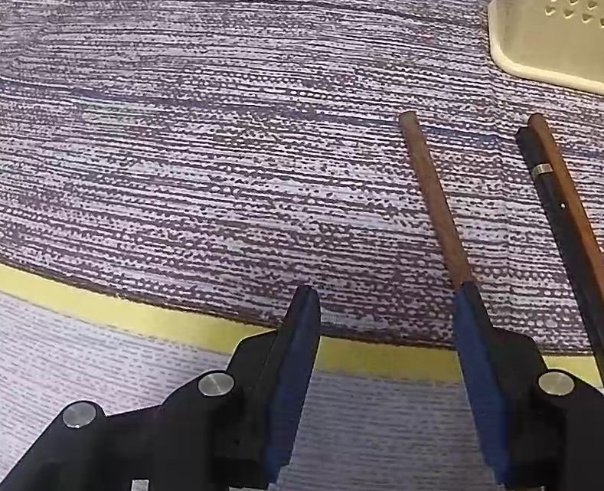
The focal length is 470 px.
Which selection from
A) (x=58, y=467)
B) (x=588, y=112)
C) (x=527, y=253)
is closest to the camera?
(x=58, y=467)

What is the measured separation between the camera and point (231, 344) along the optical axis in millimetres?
141

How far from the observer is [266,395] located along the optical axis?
0.085m

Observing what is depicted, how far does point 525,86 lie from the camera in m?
0.184

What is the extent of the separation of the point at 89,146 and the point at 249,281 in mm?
92

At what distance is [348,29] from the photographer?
20.5cm

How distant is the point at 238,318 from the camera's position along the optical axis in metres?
0.145

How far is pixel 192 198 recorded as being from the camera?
0.543 feet

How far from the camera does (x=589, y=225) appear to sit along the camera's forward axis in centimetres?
14.4

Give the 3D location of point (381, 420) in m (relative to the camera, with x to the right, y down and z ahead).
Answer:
(0.021, 0.051, 0.128)

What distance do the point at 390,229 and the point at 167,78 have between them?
11.9cm

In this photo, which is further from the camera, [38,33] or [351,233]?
[38,33]

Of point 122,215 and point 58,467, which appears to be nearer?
point 58,467

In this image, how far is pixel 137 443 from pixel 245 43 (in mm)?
179

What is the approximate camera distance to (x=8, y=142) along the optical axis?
0.184 metres

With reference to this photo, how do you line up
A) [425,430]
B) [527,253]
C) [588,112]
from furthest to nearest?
[588,112]
[527,253]
[425,430]

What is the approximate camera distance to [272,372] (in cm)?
9.0

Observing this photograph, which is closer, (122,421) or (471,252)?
(122,421)

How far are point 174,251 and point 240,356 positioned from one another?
71 millimetres

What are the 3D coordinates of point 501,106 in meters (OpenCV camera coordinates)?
(0.083, -0.058, 0.179)

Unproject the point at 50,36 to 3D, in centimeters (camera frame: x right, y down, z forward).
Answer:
(-14.7, -10.8, 21.8)

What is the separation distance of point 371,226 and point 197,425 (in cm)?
9.9

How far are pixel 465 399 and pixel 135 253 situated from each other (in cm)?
11.6
